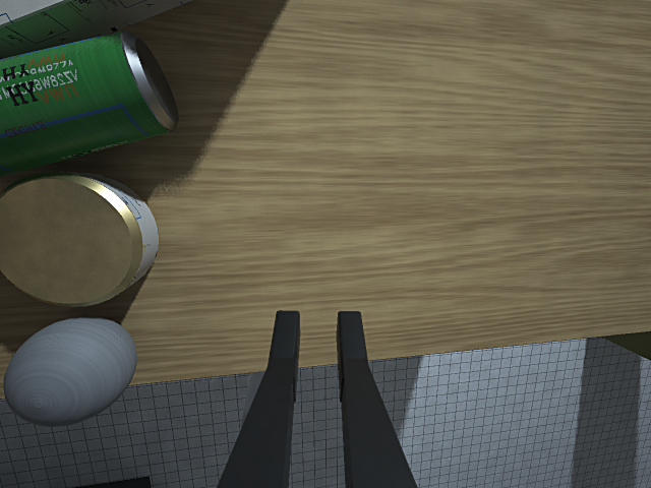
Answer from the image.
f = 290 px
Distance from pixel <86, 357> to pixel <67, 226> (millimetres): 79
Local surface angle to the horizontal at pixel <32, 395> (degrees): 10
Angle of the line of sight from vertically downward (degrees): 15
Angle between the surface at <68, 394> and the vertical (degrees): 67
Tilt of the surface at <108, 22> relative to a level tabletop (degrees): 90
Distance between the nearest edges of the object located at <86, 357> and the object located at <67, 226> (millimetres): 9
